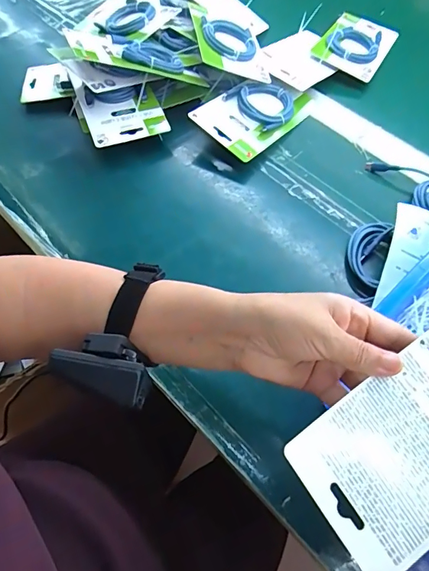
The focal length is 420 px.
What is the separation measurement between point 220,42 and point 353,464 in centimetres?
56.3

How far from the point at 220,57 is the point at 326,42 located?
19.5 cm

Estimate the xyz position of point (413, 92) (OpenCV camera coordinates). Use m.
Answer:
(0.301, -0.293, 0.639)

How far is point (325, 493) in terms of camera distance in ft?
0.830

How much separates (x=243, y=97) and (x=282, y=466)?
46.1 centimetres

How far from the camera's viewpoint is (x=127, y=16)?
662 mm

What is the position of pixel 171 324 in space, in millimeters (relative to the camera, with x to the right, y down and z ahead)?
(-31, 28, 304)

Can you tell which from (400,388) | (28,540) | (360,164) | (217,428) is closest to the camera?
(28,540)

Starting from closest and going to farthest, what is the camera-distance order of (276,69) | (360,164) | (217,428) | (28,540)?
(28,540)
(217,428)
(360,164)
(276,69)

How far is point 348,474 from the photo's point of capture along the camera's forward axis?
25.7 centimetres

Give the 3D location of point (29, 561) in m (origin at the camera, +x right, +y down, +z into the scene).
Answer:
(-0.100, 0.150, 0.228)

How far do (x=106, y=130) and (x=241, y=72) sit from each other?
20.4 cm

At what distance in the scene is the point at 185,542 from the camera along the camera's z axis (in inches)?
20.77

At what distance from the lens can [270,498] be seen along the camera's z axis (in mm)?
354

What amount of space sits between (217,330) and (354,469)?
123 millimetres

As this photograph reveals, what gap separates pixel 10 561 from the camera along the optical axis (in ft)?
0.714

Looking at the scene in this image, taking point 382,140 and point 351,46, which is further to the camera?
point 351,46

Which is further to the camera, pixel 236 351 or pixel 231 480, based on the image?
pixel 231 480

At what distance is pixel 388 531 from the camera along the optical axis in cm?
25.4

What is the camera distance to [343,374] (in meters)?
0.301

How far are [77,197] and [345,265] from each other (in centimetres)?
35.7

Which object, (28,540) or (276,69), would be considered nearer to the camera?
(28,540)

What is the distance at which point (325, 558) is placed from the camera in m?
0.333
